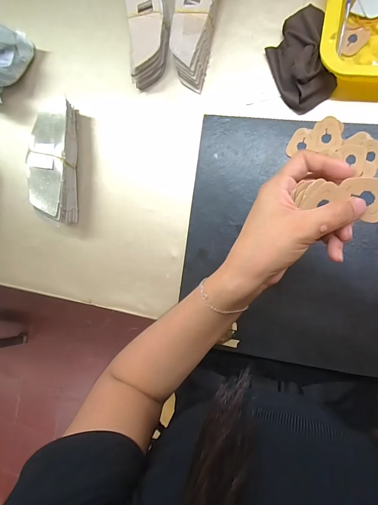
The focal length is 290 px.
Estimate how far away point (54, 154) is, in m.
0.389
